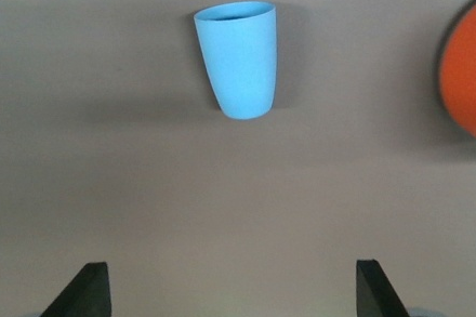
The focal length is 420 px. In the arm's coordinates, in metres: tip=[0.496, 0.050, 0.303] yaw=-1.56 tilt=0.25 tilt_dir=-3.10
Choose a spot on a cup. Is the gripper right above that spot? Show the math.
Cup: at (238, 58)
Spot straight below the gripper: (245, 82)
Error right in the image ≈ -0.006 m
Error up in the image ≈ 0.024 m
Image right, in the arm's axes = (cos(yaw), sin(yaw)) = (cos(-1.56), sin(-1.56)) = (0.011, -1.000)
Image up, in the arm's axes = (-sin(yaw), cos(yaw)) = (1.000, 0.011)
Move = error right × image right + error up × image up = -0.006 × (0.011, -1.000) + 0.024 × (1.000, 0.011) = (0.024, 0.006) m
New position = tip + move = (0.496, 0.050) + (0.024, 0.006) = (0.520, 0.056) m
Length of the move = √(0.024² + 0.006²) = 0.025 m
Lined up (within 0.02 m)? 0.025 ≥ 0.02, so no
